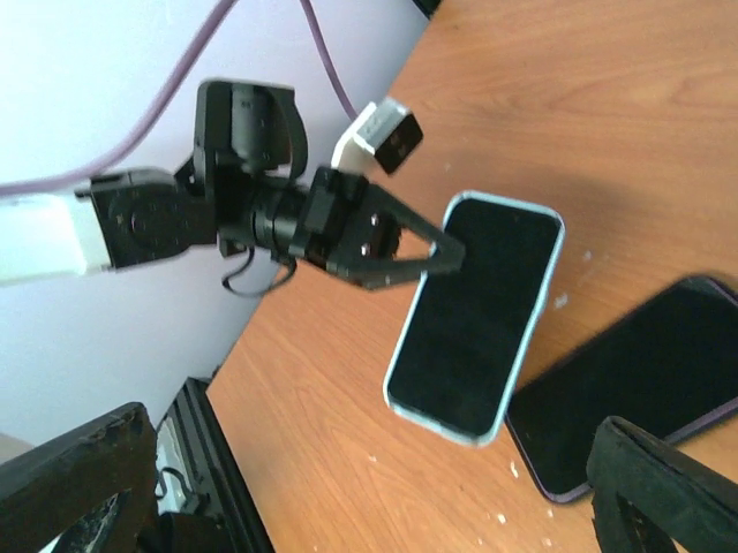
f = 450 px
<question>Okay, the spot at x=521, y=95 versus the phone at x=473, y=317: which one's closer to the camera?</question>
<answer>The phone at x=473, y=317</answer>
<question>Which is the far one, the spot at x=382, y=241 or the spot at x=119, y=491?</question>
<answer>The spot at x=382, y=241</answer>
<question>Is the spot at x=173, y=401 in excess of 50 centimeters from the lens? Yes or no?</question>
<answer>Yes</answer>
<question>How much more distant than the spot at x=458, y=445 is the spot at x=108, y=328?</question>
<answer>About 31.7 centimeters</answer>
